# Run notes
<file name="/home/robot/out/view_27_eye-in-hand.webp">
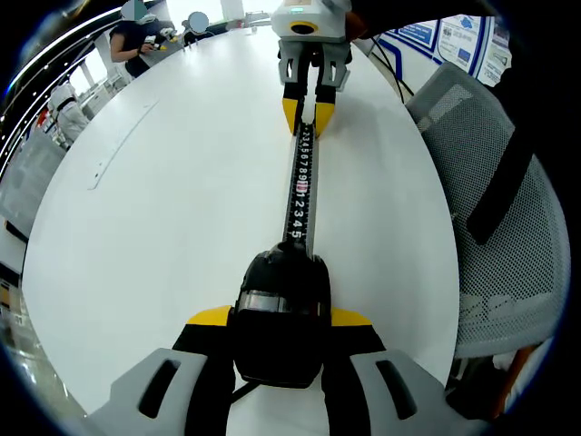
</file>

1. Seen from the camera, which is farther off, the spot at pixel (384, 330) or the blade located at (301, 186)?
blade located at (301, 186)
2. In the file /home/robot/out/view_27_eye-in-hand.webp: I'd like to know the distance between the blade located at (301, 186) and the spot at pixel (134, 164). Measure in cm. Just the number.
29.0
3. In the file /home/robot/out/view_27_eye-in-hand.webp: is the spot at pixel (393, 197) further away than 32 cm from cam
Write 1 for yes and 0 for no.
0
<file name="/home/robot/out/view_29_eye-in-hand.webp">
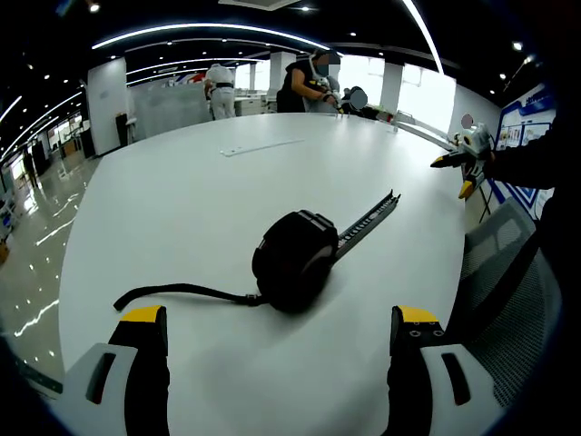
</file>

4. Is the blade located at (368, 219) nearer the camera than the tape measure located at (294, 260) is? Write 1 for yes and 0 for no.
0
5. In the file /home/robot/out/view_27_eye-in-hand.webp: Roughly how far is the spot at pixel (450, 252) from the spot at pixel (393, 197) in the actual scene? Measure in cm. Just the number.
10.6
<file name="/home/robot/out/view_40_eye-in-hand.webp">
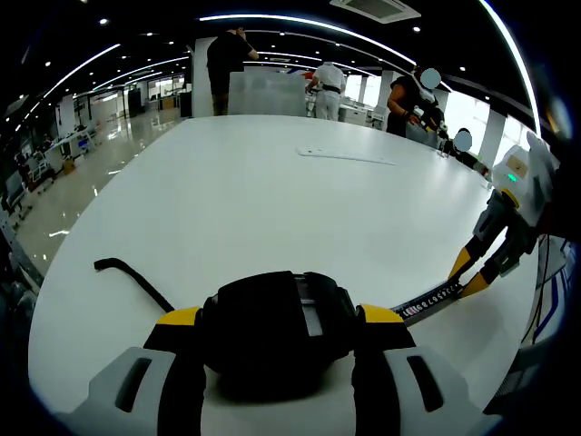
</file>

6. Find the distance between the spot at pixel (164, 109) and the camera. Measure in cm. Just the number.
393.9
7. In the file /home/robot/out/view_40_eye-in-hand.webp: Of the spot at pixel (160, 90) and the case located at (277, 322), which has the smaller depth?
case located at (277, 322)
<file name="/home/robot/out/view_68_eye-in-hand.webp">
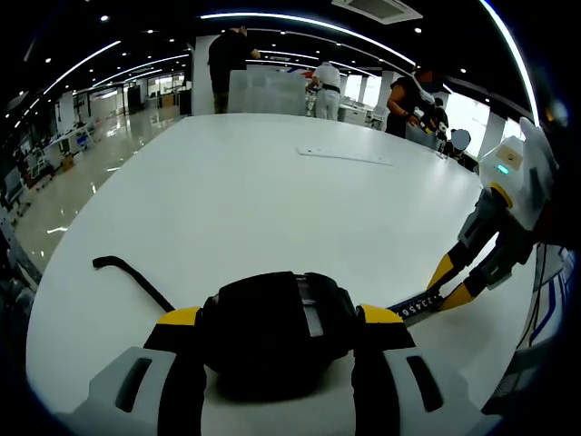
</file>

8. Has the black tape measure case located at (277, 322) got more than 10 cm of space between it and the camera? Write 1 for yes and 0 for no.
0
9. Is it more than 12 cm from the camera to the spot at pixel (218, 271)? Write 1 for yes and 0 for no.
1
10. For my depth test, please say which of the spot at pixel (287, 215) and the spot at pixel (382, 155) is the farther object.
spot at pixel (382, 155)
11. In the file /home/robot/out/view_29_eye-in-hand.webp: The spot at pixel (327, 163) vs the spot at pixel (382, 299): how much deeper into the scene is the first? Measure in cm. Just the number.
30.5
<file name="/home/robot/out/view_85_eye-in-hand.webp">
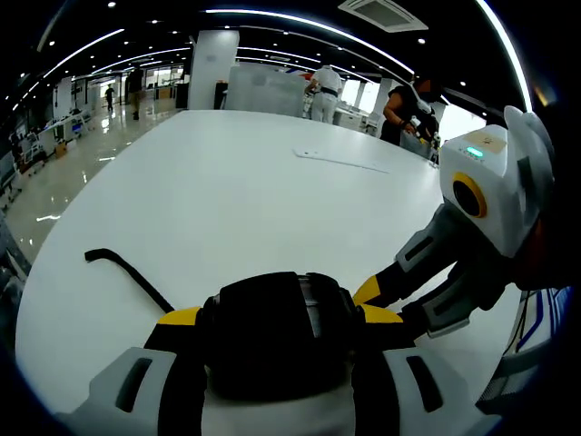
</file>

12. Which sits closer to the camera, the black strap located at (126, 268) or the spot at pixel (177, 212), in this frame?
black strap located at (126, 268)
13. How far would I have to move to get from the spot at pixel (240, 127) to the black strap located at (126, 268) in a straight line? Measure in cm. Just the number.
58.6
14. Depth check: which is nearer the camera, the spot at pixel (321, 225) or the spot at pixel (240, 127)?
spot at pixel (321, 225)
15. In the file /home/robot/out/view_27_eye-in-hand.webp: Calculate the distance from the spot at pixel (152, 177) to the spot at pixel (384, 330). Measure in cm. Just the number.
34.5
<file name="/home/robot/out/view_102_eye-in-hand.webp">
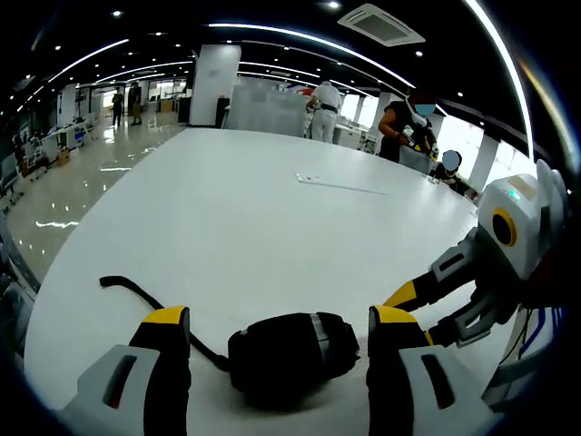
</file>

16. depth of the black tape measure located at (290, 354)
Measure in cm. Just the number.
8.2
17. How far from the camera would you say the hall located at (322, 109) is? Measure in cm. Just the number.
230.1
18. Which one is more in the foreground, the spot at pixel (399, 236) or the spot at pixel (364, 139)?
spot at pixel (399, 236)
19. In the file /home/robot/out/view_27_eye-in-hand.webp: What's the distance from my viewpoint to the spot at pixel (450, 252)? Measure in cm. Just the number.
17.2
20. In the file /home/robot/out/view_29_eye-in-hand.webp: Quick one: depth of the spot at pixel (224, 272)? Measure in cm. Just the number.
21.4
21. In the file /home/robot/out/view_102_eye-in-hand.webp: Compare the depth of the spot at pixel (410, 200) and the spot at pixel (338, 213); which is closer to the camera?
spot at pixel (338, 213)
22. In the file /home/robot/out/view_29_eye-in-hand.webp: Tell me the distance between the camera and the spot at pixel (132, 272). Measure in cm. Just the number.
18.9
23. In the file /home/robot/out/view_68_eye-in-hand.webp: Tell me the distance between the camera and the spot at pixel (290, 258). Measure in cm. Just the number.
20.5
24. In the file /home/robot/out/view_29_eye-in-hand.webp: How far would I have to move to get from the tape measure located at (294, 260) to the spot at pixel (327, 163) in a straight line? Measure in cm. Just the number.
42.4
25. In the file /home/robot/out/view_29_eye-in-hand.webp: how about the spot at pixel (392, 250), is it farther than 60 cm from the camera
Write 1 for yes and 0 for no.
0
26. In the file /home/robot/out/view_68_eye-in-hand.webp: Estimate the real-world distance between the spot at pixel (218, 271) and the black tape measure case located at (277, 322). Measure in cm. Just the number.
12.7
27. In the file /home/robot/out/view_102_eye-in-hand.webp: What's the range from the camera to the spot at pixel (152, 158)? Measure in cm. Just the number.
45.4
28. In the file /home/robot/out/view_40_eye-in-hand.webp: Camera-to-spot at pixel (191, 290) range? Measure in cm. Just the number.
15.6
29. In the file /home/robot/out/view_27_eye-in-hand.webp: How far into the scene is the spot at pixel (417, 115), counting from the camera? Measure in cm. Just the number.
27.4
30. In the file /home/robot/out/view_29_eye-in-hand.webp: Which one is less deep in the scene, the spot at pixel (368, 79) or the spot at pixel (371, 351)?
spot at pixel (371, 351)
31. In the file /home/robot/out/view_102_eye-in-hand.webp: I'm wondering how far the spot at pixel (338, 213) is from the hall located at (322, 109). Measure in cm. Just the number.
248.6
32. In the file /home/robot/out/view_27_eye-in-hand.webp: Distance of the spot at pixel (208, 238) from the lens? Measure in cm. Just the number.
18.6
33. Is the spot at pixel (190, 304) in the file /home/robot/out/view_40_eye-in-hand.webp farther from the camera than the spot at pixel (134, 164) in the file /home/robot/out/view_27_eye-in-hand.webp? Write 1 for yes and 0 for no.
0
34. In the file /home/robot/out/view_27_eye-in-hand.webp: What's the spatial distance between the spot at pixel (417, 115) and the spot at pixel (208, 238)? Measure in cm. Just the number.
41.9
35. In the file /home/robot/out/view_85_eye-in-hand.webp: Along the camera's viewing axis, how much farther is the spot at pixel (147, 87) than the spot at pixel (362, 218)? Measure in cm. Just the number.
302.9
